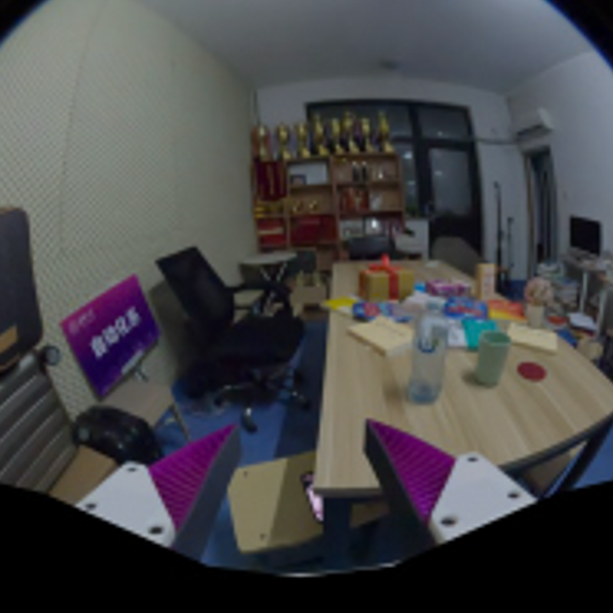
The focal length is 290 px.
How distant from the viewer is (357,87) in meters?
3.054

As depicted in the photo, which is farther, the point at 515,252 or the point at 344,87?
the point at 515,252

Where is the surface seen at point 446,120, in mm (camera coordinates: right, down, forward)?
(2016, -2688, 3091)

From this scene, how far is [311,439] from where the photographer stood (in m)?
1.518

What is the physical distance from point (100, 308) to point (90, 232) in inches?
15.18

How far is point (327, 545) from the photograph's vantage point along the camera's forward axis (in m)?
0.444

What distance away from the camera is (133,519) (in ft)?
0.181

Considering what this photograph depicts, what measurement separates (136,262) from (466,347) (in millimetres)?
1676

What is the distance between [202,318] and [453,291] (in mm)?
1293

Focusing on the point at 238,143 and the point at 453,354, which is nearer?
the point at 453,354

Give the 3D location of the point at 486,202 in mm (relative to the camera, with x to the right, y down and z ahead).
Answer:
(2656, -1553, 3437)

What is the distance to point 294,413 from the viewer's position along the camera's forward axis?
175.0cm

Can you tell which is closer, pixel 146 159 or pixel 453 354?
pixel 453 354

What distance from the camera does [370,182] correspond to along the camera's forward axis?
10.910ft

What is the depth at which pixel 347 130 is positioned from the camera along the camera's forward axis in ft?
10.192

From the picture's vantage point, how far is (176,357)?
1876 millimetres

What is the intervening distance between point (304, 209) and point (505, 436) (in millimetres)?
3480

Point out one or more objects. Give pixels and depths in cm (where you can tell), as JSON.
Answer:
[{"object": "worktop", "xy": [542, 416]}, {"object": "cup", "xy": [492, 360], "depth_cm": 51.8}]
